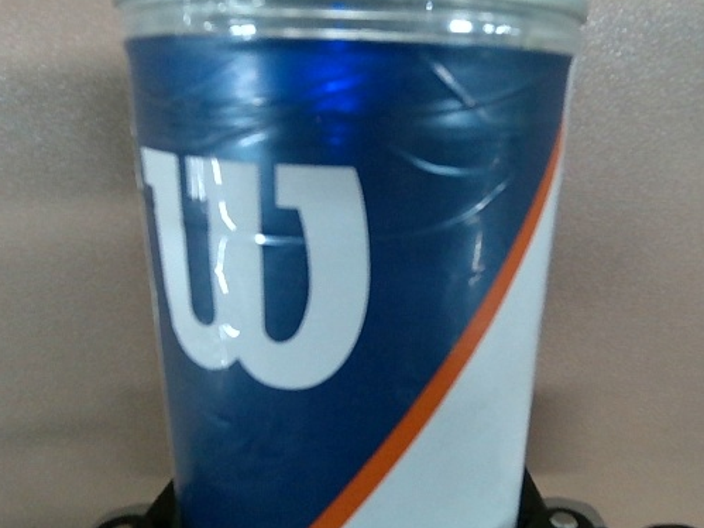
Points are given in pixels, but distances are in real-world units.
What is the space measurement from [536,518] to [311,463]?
52 mm

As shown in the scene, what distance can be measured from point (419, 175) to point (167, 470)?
0.452 ft

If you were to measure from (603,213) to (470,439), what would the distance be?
2.87 inches

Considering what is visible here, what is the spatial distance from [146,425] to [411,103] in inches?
5.29

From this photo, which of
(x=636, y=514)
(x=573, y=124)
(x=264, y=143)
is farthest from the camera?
(x=636, y=514)

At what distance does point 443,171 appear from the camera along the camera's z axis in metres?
0.078

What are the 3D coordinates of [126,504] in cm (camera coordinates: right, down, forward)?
(-7.1, 7.6, 17.7)

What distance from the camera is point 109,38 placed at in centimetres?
13.2

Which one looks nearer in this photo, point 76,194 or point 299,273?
point 299,273

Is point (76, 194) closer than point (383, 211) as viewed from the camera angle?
No

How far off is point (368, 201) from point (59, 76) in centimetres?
10.0

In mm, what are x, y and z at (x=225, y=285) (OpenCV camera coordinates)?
(-19, 3, 84)

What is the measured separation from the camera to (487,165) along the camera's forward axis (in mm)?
81

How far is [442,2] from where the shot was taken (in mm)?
73

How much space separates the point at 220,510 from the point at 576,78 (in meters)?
0.118

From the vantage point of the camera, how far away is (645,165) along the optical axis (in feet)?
0.421

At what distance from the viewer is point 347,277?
8.0 centimetres

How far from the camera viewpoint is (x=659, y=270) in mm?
136

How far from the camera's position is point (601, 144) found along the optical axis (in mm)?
128

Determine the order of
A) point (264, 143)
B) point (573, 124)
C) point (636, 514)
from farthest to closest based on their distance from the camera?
point (636, 514) > point (573, 124) > point (264, 143)

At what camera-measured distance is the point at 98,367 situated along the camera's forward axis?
0.529ft

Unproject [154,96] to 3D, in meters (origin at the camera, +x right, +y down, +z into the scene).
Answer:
(-0.029, -0.025, 0.084)
